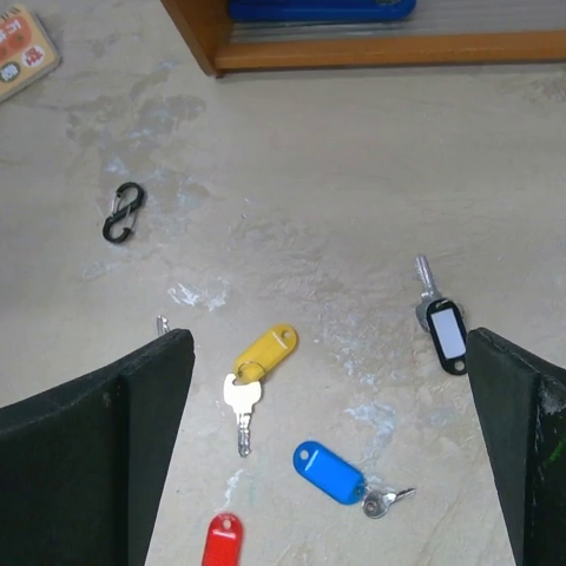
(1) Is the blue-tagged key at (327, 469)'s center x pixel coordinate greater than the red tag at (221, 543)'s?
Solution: Yes.
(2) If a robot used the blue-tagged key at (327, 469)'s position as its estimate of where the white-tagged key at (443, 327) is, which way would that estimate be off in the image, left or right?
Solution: Left.
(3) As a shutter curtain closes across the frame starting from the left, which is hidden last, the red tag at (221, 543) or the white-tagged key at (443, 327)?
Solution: The white-tagged key.
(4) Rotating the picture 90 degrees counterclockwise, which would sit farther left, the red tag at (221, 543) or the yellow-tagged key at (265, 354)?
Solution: The yellow-tagged key.
